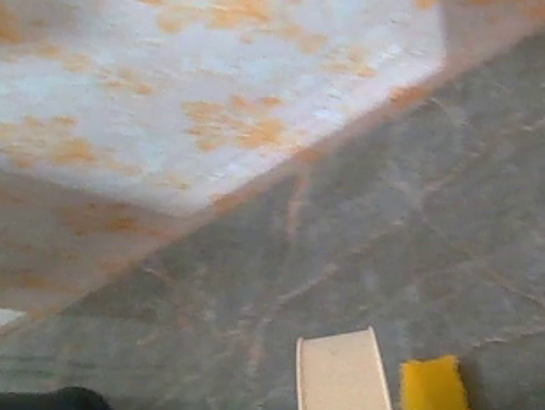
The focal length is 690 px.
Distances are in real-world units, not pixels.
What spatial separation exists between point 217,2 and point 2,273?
1.105ft

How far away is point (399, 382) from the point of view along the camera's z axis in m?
0.261

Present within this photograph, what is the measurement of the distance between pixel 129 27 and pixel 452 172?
13.3 centimetres

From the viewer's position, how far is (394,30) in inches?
10.32

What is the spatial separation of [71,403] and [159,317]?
0.084m

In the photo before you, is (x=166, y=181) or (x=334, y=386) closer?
(x=334, y=386)

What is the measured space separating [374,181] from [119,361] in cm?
23.4

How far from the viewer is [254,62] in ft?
0.930

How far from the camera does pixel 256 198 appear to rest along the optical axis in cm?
36.9

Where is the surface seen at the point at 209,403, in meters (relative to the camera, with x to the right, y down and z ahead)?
(-0.031, 0.101, 0.361)

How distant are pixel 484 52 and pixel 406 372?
0.127m

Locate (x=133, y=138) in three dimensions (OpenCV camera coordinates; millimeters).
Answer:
(-65, -32, 343)

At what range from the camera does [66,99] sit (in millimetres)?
312

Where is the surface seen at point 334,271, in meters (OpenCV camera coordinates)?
(0.028, 0.029, 0.306)

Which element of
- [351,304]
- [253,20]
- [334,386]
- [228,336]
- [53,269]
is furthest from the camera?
[53,269]

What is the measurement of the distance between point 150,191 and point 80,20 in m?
0.148

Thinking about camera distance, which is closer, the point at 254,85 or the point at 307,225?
the point at 254,85

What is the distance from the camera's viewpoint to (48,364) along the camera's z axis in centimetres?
54.2

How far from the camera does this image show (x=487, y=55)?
262 millimetres

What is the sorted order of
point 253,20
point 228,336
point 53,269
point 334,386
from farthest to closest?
1. point 53,269
2. point 228,336
3. point 253,20
4. point 334,386

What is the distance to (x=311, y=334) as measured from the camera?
30.9 cm

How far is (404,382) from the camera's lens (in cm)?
25.6

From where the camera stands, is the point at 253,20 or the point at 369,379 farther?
the point at 253,20
